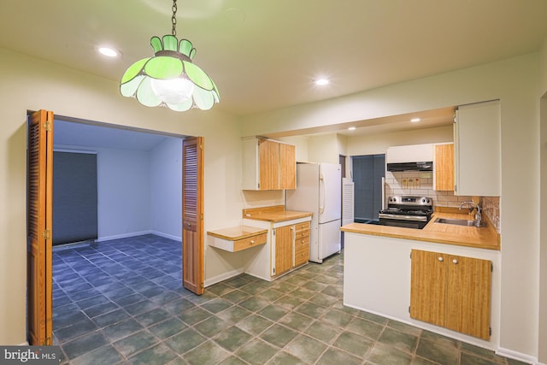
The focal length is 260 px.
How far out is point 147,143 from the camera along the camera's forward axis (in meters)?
6.87

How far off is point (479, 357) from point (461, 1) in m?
2.74

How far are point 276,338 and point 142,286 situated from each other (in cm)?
231

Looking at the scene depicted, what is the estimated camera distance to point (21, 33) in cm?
191

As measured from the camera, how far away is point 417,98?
265 centimetres

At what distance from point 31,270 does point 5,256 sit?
217mm

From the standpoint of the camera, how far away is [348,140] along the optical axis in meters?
6.23

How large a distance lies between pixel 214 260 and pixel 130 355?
5.51ft

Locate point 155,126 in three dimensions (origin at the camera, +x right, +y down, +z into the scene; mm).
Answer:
(-1440, -691, 3166)

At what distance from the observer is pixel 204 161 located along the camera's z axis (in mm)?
3729

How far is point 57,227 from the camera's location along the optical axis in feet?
19.2

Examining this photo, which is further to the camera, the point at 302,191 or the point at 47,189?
the point at 302,191

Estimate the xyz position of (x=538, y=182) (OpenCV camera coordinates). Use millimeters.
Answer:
(2150, 0, 2100)

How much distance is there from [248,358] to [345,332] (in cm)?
102

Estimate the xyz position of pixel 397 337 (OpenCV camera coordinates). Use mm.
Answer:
(1197, 1499, 2504)

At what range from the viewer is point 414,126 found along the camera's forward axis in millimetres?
5086

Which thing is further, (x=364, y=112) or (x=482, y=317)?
(x=364, y=112)

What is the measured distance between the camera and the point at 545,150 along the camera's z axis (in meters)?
2.04

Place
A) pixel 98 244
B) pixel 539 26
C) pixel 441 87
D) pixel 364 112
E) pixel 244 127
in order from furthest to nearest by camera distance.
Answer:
1. pixel 98 244
2. pixel 244 127
3. pixel 364 112
4. pixel 441 87
5. pixel 539 26

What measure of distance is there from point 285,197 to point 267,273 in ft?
5.49

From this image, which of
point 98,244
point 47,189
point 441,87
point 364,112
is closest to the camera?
point 47,189

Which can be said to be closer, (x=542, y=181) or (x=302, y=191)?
(x=542, y=181)

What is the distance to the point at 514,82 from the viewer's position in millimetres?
2205
